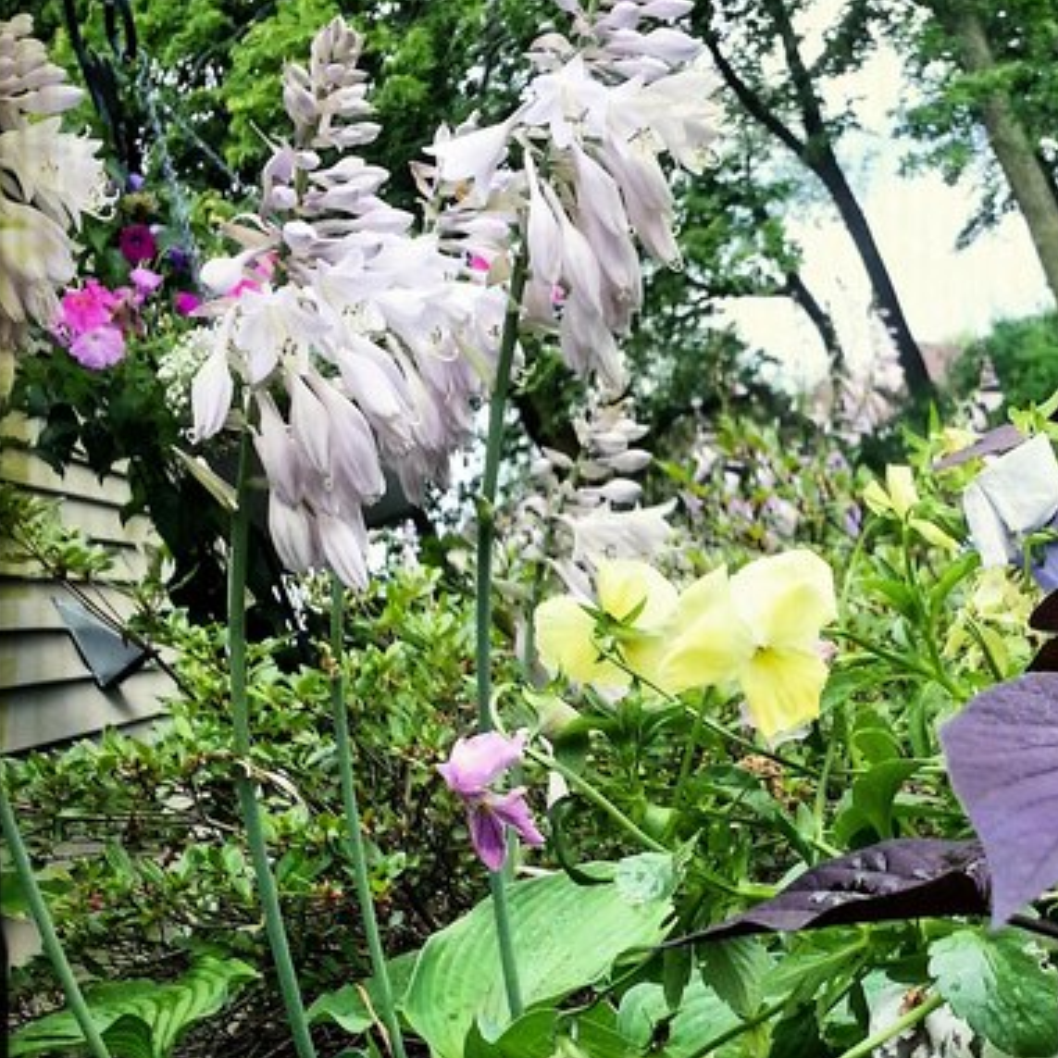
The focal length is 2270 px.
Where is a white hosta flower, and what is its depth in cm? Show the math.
Location: (340, 326)
Endpoints: (329, 26), (351, 581)
Size in pixels = √((351 − 329)² + (581 − 26)²) = 555 px
True size ≈ 20.5 cm
Distance = focal length × true size ÷ size in pixels = 2270 × 20.5 ÷ 555 = 83.8 cm
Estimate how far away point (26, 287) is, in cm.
90.8
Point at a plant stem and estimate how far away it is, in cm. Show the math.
Location: (487, 615)
Endpoints: (515, 265), (515, 1020)
Size in pixels = 1020 − 265 = 755 px
True size ≈ 28.4 cm
Distance = focal length × true size ÷ size in pixels = 2270 × 28.4 ÷ 755 = 85.4 cm
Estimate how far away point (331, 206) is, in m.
0.857
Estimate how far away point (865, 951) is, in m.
0.789
